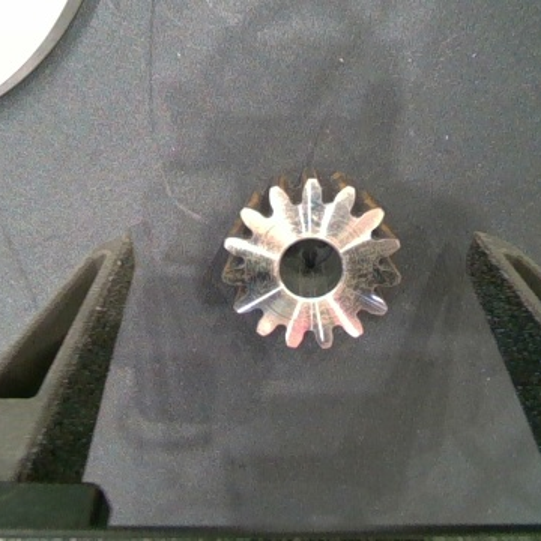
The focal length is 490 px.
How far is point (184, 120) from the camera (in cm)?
13.0
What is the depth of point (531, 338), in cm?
9.2
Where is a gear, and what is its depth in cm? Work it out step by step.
Pixel: (314, 262)
Edge pixels: (243, 275), (397, 248)
Size in pixels = √((397 - 243)² + (275 - 248)²) = 156 px
Physical size ≈ 3.7 cm
Depth = focal length · physical size / size in pixels = 490 · 3.7 / 156 = 11.6 cm
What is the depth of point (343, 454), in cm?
16.2
